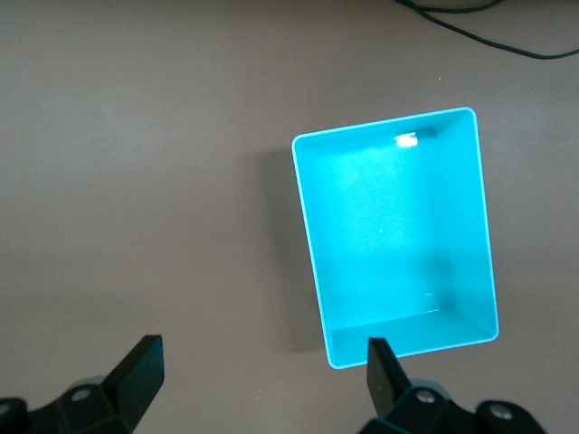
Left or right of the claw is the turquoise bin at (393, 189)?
right
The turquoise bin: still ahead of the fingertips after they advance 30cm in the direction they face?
yes
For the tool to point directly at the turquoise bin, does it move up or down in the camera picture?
up
